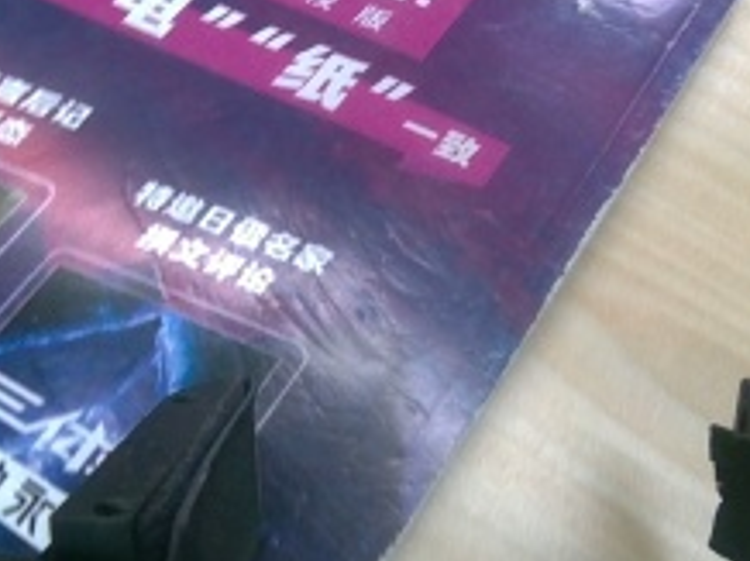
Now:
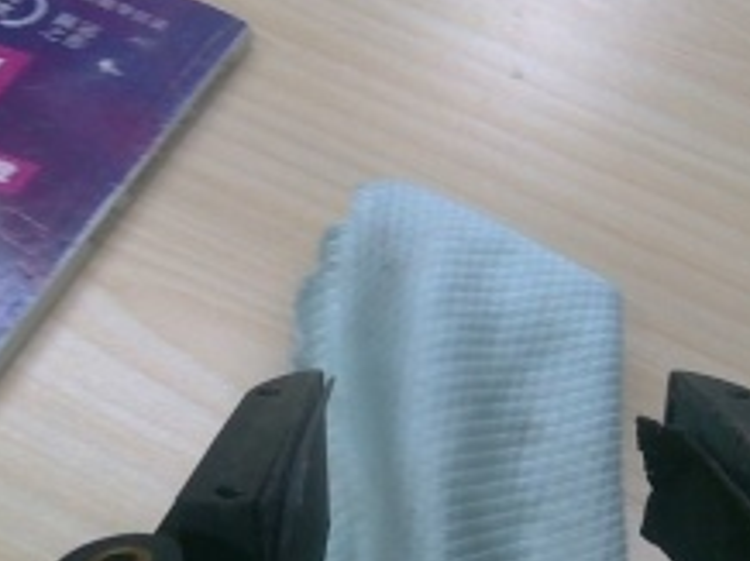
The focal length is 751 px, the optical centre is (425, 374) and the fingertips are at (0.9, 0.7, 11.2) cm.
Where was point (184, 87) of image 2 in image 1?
[688, 49]
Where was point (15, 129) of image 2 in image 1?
[473, 86]
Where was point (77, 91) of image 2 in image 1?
[549, 37]
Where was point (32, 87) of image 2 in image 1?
[491, 26]
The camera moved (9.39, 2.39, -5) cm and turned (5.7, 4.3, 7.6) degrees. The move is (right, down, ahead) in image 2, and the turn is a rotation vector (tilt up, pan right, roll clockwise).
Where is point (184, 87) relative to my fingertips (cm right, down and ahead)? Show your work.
Match in image 1: (688, 49)
Lens distortion: small
Corrected for the turn = (688, 49) rotated by (-5.7, -4.3, -7.6) degrees = (580, 114)
Parallax in x = 580 - 184 = 396 px
Pixels from centre = 580 - 425 = 155 px
Depth = (focal length * move right - pixels from centre * move ahead) / parallax = (751 * 9.39 - 155 * (-5)) / 396 = (7051.89 - (-775)) / 396 = 7826.89 / 396 = 19.8 cm
Right of the camera = (x - centre x) * depth / focal length = (184 - 425) * 19.8 / 751 = -6.4 cm
Down from the camera = (y - centre y) * depth / focal length = (87 - 374) * 19.8 / 751 = -7.6 cm
From the fingertips = (right, down, depth) - fingertips = (-6.4, -7.6, 19.8) - (0.9, 0.7, 11.2) = (-7.3, -8.3, 8.6) cm
Between the fingers? no
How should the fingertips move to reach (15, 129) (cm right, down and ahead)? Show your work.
Match in image 1: (473, 86)
Lens distortion: small
Corrected for the turn = (473, 86) rotated by (-5.7, -4.3, -7.6) degrees = (384, 169)
Parallax in x = 384 - 15 = 369 px
Pixels from centre = 384 - 425 = -41 px
Depth = (focal length * move right - pixels from centre * move ahead) / parallax = (751 * 9.39 - (-41) * (-5)) / 369 = (7051.89 - 205) / 369 = 6846.89 / 369 = 18.6 cm
Right of the camera = (x - centre x) * depth / focal length = (15 - 425) * 18.6 / 751 = -10.2 cm
Down from the camera = (y - centre y) * depth / focal length = (129 - 374) * 18.6 / 751 = -6.1 cm
From the fingertips = (right, down, depth) - fingertips = (-10.2, -6.1, 18.6) - (0.9, 0.7, 11.2) = (-11.1, -6.8, 7.4) cm
Between the fingers? no
